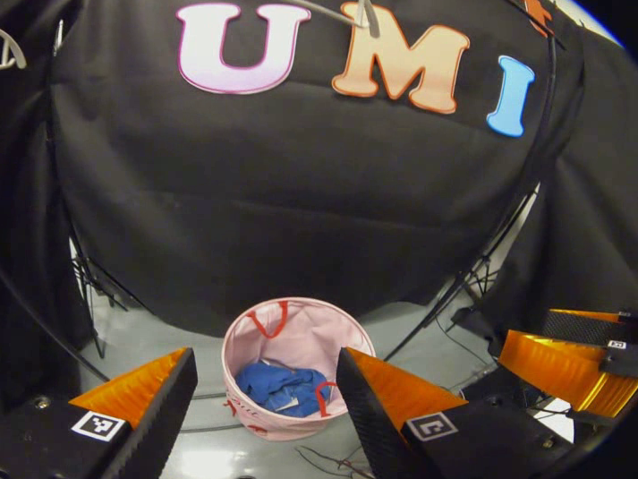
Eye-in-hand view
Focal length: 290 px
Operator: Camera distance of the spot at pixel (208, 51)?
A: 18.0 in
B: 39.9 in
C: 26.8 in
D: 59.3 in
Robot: A
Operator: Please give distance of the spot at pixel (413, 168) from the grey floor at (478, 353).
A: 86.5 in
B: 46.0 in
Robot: B
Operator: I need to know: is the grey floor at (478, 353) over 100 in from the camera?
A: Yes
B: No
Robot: B
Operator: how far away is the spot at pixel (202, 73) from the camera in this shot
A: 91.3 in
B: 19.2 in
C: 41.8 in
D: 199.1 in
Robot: B
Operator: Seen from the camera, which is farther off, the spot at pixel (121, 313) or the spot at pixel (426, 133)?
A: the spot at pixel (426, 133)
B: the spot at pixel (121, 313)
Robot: B
